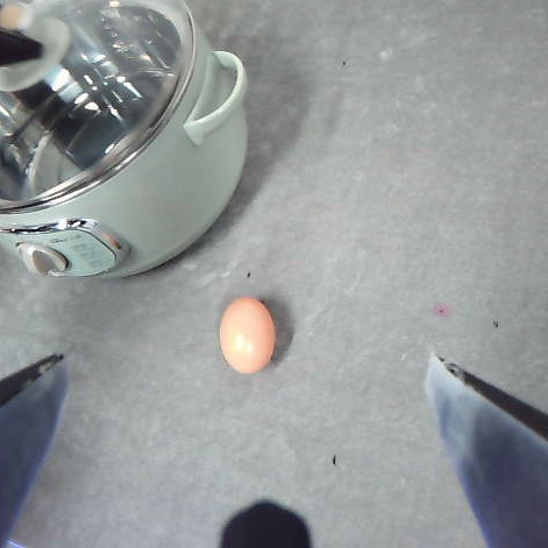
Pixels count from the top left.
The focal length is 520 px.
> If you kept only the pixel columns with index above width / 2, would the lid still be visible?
No
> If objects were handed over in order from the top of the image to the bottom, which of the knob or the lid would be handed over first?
The lid
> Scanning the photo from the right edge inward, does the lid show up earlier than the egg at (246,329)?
No
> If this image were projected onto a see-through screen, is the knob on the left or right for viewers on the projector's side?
Left
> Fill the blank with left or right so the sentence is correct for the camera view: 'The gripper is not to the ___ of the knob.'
Left
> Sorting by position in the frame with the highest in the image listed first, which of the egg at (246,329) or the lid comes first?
The lid
